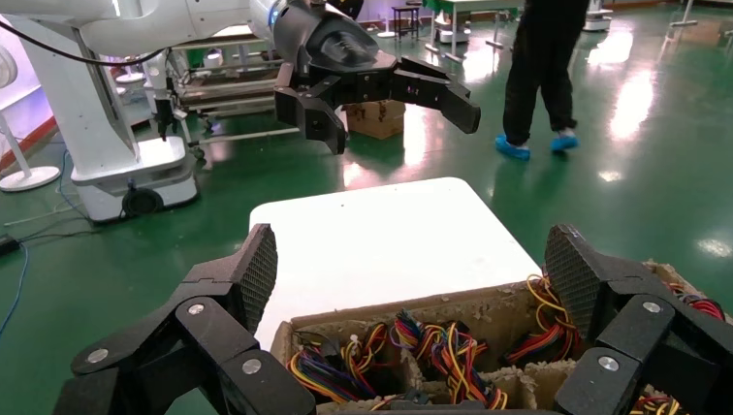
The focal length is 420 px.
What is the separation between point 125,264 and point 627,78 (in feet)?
11.912

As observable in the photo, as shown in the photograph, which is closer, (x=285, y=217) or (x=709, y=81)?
(x=285, y=217)

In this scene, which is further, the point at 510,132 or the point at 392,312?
the point at 510,132

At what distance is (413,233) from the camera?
892 mm

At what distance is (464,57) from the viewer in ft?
13.188

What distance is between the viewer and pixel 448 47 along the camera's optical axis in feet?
14.324

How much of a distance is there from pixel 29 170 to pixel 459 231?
2.606 metres

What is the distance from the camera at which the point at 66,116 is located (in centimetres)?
167.9

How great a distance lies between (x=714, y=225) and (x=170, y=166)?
2.336 metres

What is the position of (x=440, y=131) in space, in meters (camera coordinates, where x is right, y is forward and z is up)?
(0.466, 2.641, 0.476)

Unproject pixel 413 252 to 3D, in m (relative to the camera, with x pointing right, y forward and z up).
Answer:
(0.094, 0.837, -0.089)

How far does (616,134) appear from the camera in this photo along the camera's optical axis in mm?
2428

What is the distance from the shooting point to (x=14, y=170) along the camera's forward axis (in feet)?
8.389

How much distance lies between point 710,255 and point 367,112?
182.2 cm

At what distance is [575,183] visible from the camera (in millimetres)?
1997

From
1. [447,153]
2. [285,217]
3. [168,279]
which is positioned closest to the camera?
[285,217]

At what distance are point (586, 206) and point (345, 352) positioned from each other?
1.778 m

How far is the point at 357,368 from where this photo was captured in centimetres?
35.6

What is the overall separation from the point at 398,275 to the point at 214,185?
5.585 feet

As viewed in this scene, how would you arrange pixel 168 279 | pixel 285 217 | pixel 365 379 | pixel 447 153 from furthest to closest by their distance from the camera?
pixel 447 153
pixel 168 279
pixel 285 217
pixel 365 379

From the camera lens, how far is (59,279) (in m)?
1.672

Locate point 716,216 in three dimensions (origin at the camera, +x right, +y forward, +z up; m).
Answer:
(1.471, 1.708, -0.038)
